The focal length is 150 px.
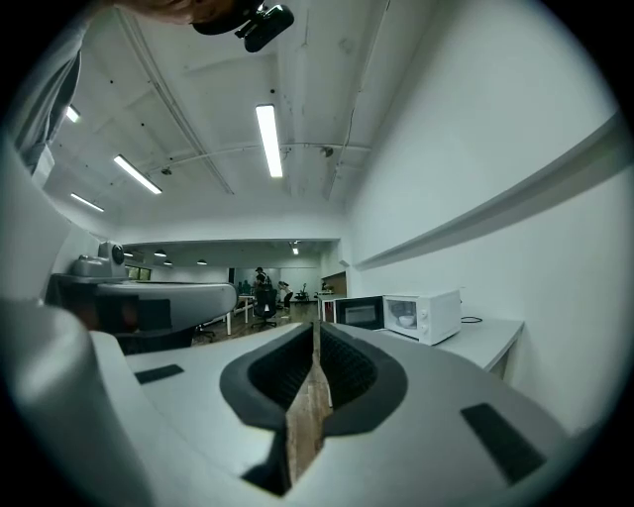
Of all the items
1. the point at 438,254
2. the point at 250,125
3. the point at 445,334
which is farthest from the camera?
the point at 250,125

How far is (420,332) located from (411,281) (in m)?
0.926

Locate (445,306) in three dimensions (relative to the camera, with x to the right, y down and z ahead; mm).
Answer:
(579, 245, 541)

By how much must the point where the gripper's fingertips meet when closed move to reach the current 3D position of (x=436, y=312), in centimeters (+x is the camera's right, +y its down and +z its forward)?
(51.5, 20.4, 41.5)

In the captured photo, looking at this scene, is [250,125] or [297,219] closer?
[250,125]

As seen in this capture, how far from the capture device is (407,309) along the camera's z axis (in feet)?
3.014

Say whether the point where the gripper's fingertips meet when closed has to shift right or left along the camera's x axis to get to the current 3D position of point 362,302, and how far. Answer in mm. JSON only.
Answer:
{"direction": "right", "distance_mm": 277}

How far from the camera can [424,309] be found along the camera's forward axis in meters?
0.544

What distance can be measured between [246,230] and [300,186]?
141.3 centimetres

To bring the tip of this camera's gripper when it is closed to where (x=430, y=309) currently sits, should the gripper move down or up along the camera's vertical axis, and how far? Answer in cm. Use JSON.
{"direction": "down", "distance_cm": 18.3}

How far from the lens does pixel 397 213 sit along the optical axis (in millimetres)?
1357

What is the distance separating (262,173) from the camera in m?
2.494

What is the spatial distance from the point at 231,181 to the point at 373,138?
8.702 feet

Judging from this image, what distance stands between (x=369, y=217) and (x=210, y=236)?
3.036m

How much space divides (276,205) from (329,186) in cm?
115.3

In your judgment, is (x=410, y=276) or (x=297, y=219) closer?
(x=410, y=276)

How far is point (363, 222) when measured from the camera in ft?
7.341

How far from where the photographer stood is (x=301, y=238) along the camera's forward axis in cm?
293.0

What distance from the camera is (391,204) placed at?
1451 millimetres

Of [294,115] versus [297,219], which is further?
[297,219]

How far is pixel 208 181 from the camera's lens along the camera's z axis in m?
2.527

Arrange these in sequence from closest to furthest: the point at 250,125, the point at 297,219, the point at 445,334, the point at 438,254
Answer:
the point at 445,334 < the point at 438,254 < the point at 250,125 < the point at 297,219

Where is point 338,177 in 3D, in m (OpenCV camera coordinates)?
(0.348, -1.313, 2.440)

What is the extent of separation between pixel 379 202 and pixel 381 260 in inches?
30.51

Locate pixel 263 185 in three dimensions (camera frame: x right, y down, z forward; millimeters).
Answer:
(-1141, -1388, 2834)

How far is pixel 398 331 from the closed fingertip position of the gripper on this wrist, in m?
0.908

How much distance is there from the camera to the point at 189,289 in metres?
0.086
